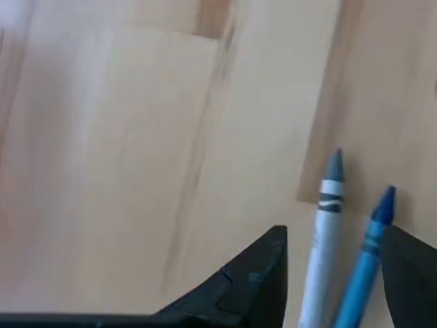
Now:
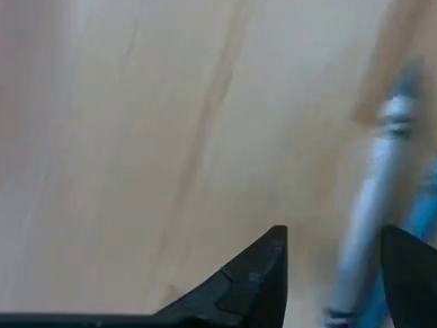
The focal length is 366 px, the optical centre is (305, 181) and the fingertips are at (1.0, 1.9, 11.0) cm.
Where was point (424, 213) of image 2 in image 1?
[362, 270]
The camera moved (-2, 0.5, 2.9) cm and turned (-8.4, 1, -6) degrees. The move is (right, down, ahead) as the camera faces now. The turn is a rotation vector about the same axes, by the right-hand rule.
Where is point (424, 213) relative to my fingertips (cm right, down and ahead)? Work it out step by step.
In image 1: (362, 270)
Lens distortion: small
With the camera's turn undone = (362, 270) rotated by (8.4, -1, 6) degrees = (348, 220)
Shift in x = 348 - 424 = -76 px
Pixels from centre = 348 - 305 = 43 px
Depth = (focal length × move right - pixels from centre × move ahead) / shift = (366 × (-2) - 43 × 2.9) / (-76) = (-732 - 124.7) / (-76) = -856.7 / (-76) = 11.3 cm
Right of the camera = (x - centre x) × depth / focal length = (424 - 305) × 11.3 / 366 = 3.7 cm
Down from the camera = (y - centre y) × depth / focal length = (213 - 181) × 11.3 / 366 = 1.0 cm
From the fingertips = (right, down, depth) - fingertips = (3.7, 1.0, 11.3) - (1.0, 1.9, 11.0) = (2.7, -0.9, 0.3) cm
Is that point where the fingertips would close? maybe
